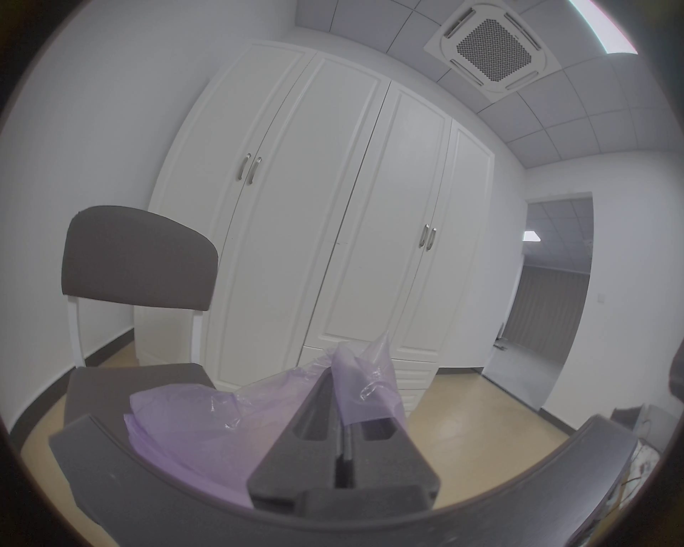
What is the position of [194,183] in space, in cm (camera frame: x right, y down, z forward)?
(-56.0, -34.7, 54.1)

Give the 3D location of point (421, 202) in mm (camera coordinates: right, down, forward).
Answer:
(362, -327, 764)

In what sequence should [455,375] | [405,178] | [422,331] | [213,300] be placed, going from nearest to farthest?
[213,300], [405,178], [422,331], [455,375]

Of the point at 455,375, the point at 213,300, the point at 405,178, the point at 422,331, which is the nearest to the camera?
the point at 213,300

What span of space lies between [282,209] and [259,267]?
0.753 feet

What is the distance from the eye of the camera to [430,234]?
31.29 inches

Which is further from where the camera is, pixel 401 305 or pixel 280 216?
pixel 401 305

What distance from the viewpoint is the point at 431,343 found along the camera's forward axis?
0.90 m

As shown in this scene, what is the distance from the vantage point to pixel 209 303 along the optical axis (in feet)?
1.40

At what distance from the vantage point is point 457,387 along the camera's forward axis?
1479 mm

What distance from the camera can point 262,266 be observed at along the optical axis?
25.74 inches

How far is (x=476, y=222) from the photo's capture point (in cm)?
86.0

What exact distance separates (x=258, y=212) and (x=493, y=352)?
16.289 ft

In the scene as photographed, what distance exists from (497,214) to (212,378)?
8.948 feet

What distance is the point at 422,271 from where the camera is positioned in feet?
2.68

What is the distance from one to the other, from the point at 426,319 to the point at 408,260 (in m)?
0.33

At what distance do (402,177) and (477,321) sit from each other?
1.86 m

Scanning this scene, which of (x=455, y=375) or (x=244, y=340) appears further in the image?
(x=455, y=375)

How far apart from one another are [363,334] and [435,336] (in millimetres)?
427

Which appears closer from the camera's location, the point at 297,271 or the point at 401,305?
the point at 297,271

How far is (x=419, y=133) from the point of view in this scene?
2.339 ft

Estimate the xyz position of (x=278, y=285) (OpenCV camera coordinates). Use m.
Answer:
(-0.239, 0.042, 0.677)

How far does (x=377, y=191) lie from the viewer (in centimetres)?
71.1
